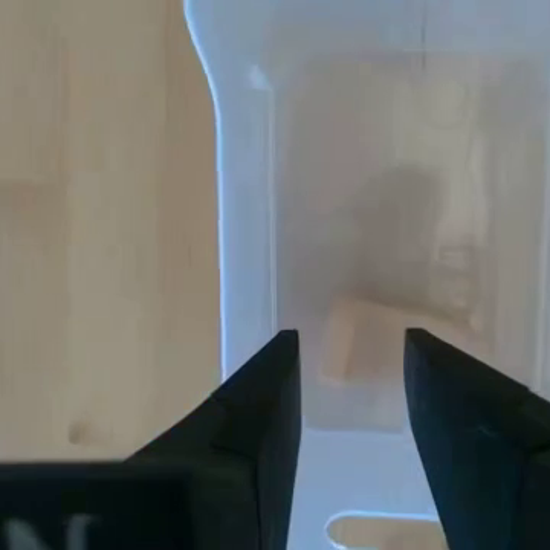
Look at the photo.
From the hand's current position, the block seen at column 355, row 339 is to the right.
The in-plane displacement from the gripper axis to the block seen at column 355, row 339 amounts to 0.012 m right and 0.053 m down.
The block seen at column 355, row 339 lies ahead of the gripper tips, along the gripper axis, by 0.104 m.
